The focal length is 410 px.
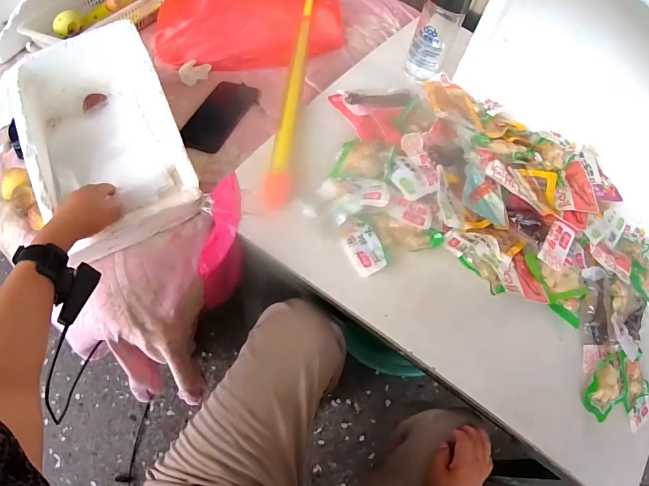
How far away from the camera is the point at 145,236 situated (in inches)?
20.06

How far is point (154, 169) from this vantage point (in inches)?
21.30

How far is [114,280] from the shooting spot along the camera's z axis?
0.483m

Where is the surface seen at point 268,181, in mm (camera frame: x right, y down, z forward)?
(-72, -81, 533)

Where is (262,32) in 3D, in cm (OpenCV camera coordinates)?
(-10.8, -42.3, 72.9)

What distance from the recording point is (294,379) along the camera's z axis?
1.508 feet

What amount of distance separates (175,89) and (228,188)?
0.321 metres

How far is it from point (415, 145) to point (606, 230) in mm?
384

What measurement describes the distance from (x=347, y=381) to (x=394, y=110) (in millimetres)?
603

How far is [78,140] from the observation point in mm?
567

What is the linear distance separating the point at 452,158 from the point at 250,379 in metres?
0.411

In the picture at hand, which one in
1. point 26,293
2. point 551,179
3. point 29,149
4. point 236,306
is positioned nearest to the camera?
point 26,293

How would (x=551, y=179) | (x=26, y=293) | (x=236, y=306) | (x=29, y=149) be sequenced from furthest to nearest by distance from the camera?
1. (x=236, y=306)
2. (x=551, y=179)
3. (x=29, y=149)
4. (x=26, y=293)

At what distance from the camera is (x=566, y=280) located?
534 millimetres

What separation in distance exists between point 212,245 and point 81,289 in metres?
0.170

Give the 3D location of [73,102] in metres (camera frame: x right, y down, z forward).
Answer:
(-0.434, -0.270, 0.603)

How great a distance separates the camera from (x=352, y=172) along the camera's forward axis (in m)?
0.551

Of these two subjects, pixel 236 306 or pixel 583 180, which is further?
pixel 236 306

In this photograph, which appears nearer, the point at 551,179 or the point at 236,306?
the point at 551,179

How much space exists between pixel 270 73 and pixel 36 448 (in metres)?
0.702

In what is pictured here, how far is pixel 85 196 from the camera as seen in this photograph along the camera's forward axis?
16.81 inches

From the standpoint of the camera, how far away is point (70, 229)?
0.383 metres

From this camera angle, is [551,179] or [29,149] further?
[551,179]
